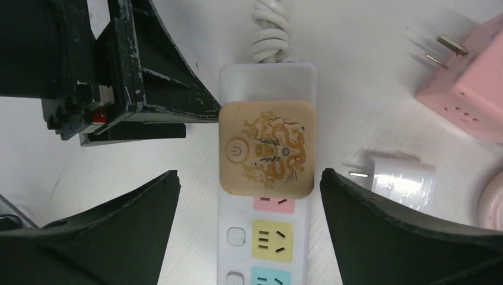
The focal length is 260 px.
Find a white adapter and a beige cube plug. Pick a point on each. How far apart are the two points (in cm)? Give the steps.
White adapter: pixel (402, 176), depth ≈ 18.6 cm
Beige cube plug: pixel (266, 127), depth ≈ 14.4 cm
Gap across the image ≈ 10.7 cm
Depth gap = 18.6 - 14.4 = 4.2 cm
Total distance = √(gap across the image² + depth gap²) = √(10.7² + 4.2²) = 11.5 cm
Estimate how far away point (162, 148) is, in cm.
26.0
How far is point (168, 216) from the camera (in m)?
0.130
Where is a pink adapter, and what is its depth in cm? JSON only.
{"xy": [461, 94], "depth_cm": 14.7}
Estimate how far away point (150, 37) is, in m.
0.161
